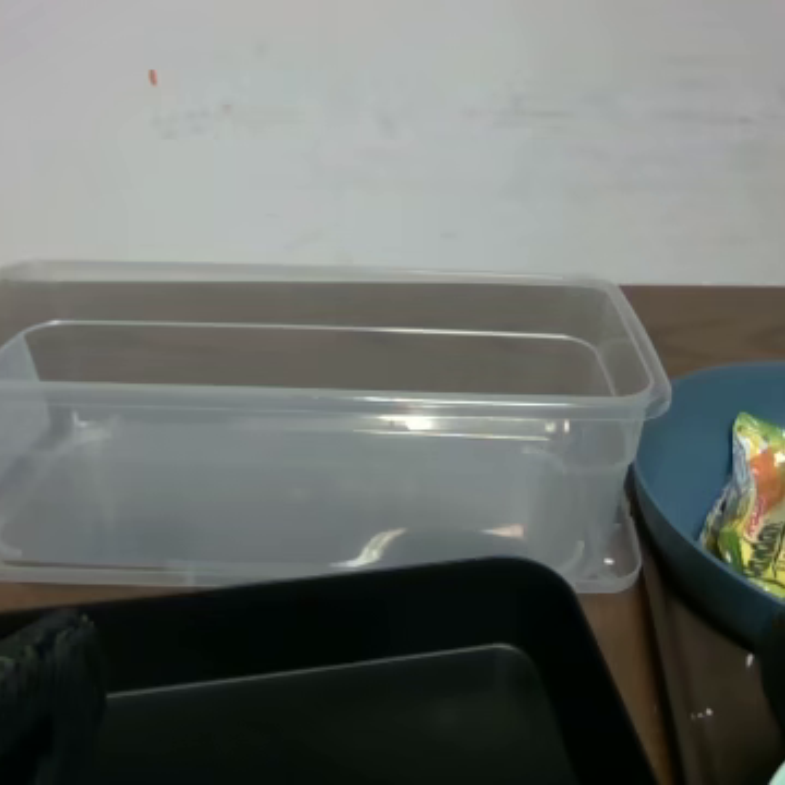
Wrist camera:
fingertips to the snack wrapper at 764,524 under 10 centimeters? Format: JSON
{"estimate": false}
